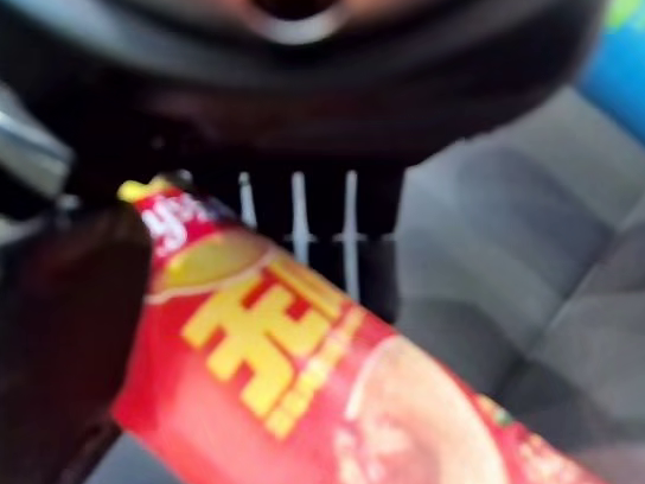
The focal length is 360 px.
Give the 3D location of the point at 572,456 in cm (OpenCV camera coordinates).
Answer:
(11.4, 9.8, 16.3)

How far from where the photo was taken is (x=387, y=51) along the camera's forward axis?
48 millimetres

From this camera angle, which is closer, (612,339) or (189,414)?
(189,414)

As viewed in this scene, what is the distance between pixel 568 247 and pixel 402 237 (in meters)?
0.113

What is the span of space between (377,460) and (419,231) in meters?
0.198

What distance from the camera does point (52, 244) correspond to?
0.059 metres

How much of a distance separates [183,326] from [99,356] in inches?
0.68

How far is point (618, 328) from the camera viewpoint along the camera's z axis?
195mm

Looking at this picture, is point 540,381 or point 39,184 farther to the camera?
point 540,381

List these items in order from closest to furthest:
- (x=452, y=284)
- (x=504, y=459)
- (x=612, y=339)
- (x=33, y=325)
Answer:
(x=33, y=325)
(x=504, y=459)
(x=612, y=339)
(x=452, y=284)

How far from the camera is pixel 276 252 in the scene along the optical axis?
0.309 ft

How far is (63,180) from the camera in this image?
62 mm

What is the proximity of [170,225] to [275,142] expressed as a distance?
0.124ft

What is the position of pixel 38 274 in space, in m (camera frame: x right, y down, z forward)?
(-0.048, 0.006, 0.059)

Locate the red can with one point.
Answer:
[326, 430]

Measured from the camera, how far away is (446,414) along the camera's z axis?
8.3 cm

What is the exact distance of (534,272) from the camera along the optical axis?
0.821 ft

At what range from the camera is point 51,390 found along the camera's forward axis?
66 mm
